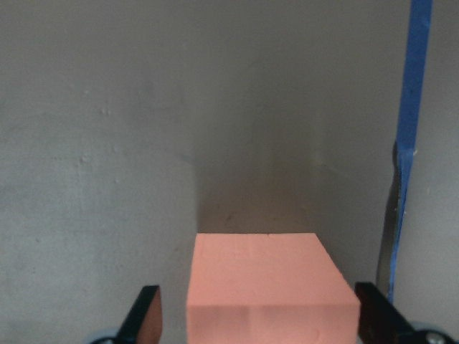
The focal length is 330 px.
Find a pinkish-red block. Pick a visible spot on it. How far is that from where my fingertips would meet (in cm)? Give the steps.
Where the fingertips would meet: at (255, 292), depth ~ 16.0 cm
Pinkish-red block: at (262, 288), depth ~ 12.3 cm
Ahead = object depth - fingertip depth = 12.3 - 16.0 = -3.7 cm
Right of the fingertips ~ 0.0 cm
Down from the fingertips ~ -1.5 cm
Distance = sqrt(ahead**2 + right**2 + down**2) = sqrt((-3.7)**2 + 0.0**2 + (-1.5)**2) = 4.0 cm
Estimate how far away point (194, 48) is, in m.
0.150
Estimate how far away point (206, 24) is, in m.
0.148
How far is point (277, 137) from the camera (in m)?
0.162
